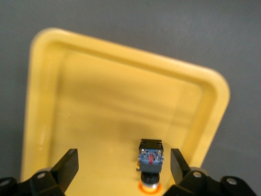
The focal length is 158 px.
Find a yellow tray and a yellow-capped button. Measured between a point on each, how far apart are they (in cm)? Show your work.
Yellow tray: at (102, 106), depth ~ 24.8 cm
Yellow-capped button: at (151, 161), depth ~ 22.6 cm
Difference across the image ~ 10.7 cm
Depth difference = 24.8 - 22.6 = 2.2 cm
Straight-line distance = sqrt(difference across the image**2 + depth difference**2) = sqrt(10.7**2 + 2.2**2) = 10.9 cm
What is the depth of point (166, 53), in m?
0.22
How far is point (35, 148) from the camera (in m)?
0.26
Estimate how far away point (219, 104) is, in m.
0.20
